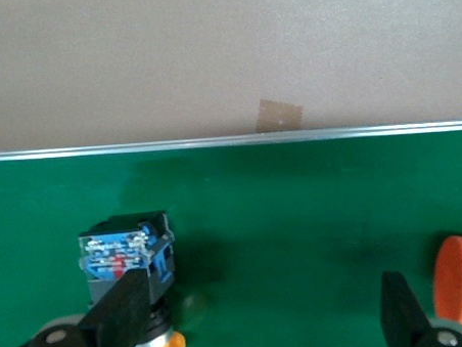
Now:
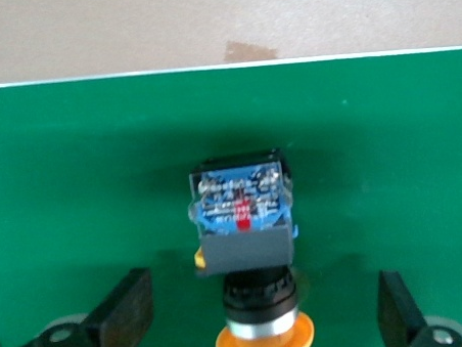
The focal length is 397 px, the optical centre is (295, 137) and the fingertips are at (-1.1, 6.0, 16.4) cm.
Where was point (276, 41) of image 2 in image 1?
[303, 99]
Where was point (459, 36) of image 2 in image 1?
out of view
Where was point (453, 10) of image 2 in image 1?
[459, 73]
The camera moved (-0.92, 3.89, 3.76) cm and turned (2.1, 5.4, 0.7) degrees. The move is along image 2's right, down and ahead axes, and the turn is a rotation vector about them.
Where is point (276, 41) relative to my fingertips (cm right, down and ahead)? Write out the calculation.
Match in image 1: (303, 99)
Lens distortion: small
Without the rotation = (303, 99) rotated by (-2.1, -5.4, -0.7) degrees = (265, 114)
Parallax in y = 114 - 41 = 73 px
Pixels from centre = 114 - 137 = -23 px
Depth = (focal length × move down - pixels from centre × move ahead) / parallax = (397 × 3.89 - (-23) × 3.76) / 73 = (1544.33 - (-86.48)) / 73 = 1630.81 / 73 = 22.3 cm
Right of the camera = (x - centre x) × depth / focal length = (276 - 295) × 22.3 / 397 = -1.1 cm
Down from the camera = (y - centre y) × depth / focal length = (41 - 137) × 22.3 / 397 = -5.4 cm
From the fingertips = (right, down, depth) - fingertips = (-1.1, -5.4, 22.3) - (-1.1, 6.0, 16.4) = (0.0, -11.4, 5.9) cm
Is that point where the fingertips would close? no
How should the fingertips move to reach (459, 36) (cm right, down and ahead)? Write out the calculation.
Match in image 1: out of view, so can't triangulate
Depth by eye ≈ 22.4 cm
Right of the camera ≈ 9.4 cm
Down from the camera ≈ -5.8 cm
From the fingertips = (right, down, depth) - fingertips = (9.4, -5.8, 22.4) - (-1.1, 6.0, 16.4) = (10.5, -11.8, 6.0) cm
Is that point where the fingertips would close? no
